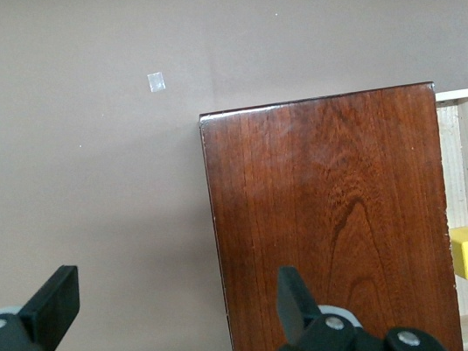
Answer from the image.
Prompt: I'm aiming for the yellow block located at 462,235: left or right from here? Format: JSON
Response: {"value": "right"}

